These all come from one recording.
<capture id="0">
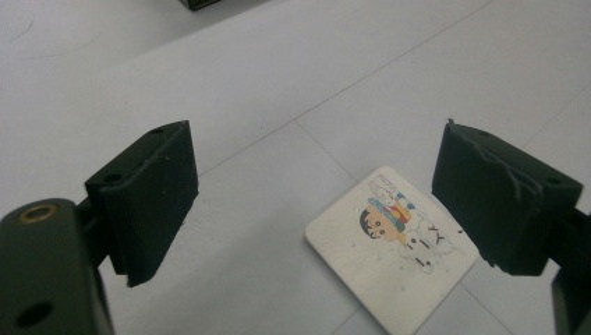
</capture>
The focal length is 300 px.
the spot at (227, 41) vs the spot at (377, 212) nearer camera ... spot at (377, 212)
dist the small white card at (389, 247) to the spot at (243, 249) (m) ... 0.063
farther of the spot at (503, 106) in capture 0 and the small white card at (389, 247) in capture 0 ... spot at (503, 106) in capture 0
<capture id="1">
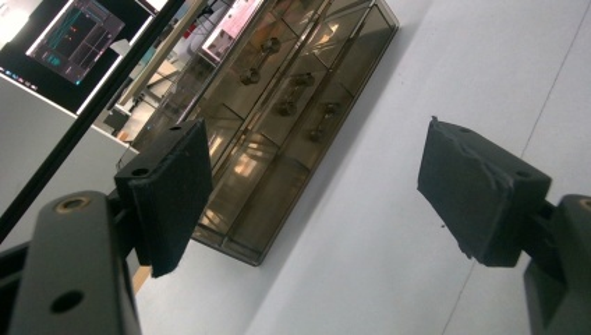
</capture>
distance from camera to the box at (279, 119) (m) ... 0.211
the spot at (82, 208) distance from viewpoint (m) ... 0.069
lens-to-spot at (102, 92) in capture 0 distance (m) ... 0.180
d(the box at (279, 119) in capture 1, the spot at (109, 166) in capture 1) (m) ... 1.586
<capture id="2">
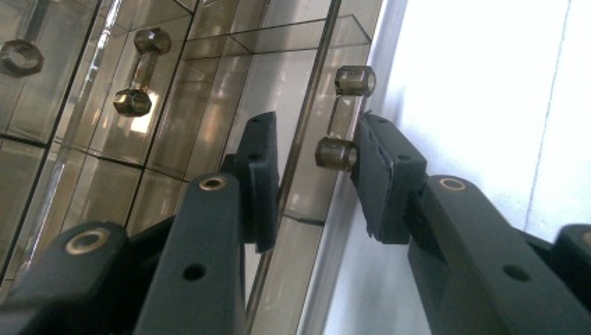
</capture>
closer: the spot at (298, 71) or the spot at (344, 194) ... spot at (344, 194)
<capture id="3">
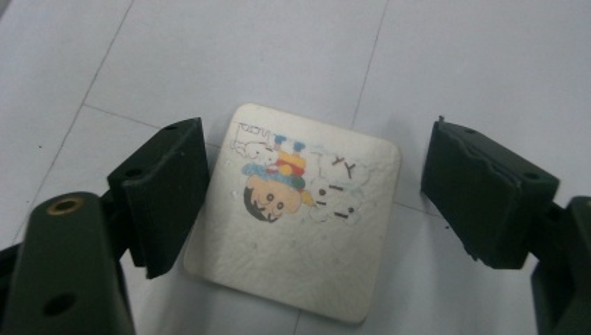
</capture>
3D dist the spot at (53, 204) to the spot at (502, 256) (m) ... 0.096
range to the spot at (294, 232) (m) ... 0.093
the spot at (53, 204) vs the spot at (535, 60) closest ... spot at (53, 204)
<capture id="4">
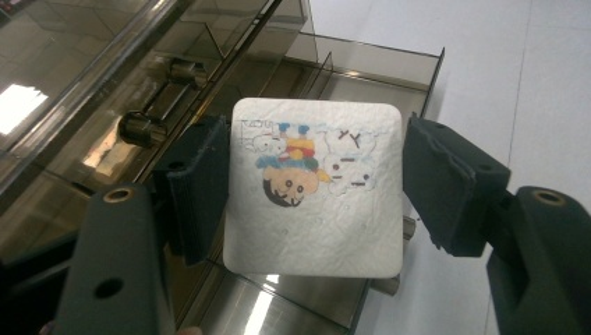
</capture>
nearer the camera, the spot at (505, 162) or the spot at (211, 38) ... spot at (211, 38)
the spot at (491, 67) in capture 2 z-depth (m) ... 0.096
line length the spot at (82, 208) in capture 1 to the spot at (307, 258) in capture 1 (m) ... 0.147
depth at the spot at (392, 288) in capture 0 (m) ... 0.120
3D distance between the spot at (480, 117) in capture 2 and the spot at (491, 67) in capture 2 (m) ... 0.017
